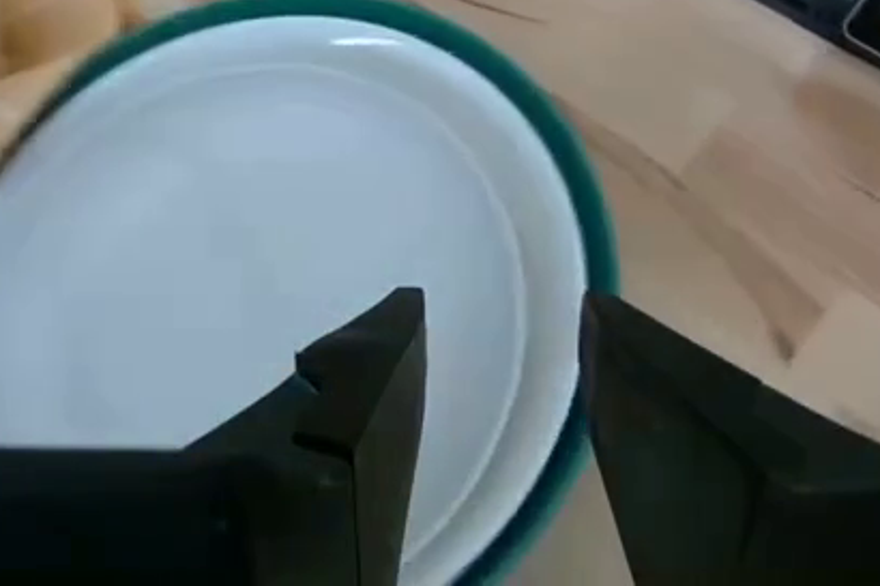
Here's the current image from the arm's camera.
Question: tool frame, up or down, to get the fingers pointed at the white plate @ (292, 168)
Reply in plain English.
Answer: Move down.

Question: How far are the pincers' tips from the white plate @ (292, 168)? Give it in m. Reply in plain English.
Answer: The fingertips are 0.179 m from the white plate.

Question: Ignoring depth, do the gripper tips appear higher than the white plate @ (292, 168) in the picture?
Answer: No.

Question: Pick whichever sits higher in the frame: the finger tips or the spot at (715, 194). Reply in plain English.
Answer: The spot at (715, 194) is higher in the frame.

